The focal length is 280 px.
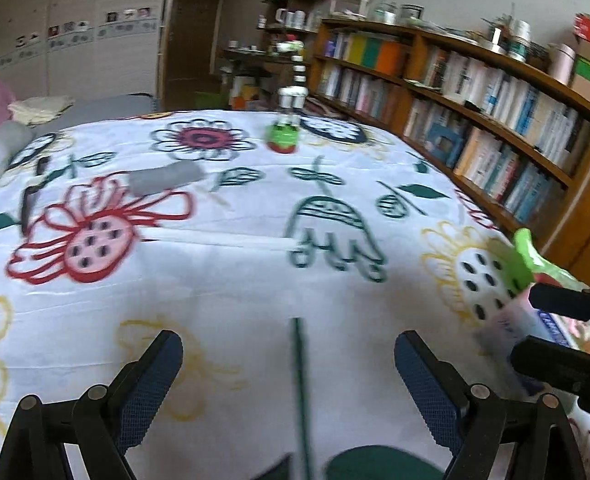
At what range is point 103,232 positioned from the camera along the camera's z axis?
8.34 inches

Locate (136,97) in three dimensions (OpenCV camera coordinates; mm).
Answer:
(-1201, -1108, 1713)

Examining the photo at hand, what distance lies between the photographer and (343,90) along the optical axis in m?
1.47

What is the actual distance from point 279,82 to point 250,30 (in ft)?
6.47

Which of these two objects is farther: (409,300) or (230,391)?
(409,300)

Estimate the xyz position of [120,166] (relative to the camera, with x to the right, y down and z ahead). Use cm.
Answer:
(-21.5, -9.4, 29.3)

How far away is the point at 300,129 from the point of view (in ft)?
1.54

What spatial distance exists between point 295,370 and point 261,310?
0.162ft

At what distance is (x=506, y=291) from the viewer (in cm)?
27.0

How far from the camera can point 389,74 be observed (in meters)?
1.16

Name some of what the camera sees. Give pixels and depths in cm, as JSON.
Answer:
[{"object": "white flowered quilt", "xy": [243, 279], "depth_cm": 21.1}, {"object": "long wooden bookshelf", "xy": [495, 114], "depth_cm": 76.2}]

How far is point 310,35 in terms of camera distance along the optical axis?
1718mm

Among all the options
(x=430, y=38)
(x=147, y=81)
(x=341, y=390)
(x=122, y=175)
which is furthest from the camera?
(x=147, y=81)

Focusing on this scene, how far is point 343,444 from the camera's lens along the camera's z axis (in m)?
0.13

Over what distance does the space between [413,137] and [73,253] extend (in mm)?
1271

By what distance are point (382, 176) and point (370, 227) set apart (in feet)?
0.46

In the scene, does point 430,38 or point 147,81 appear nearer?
point 430,38

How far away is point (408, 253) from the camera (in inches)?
10.95
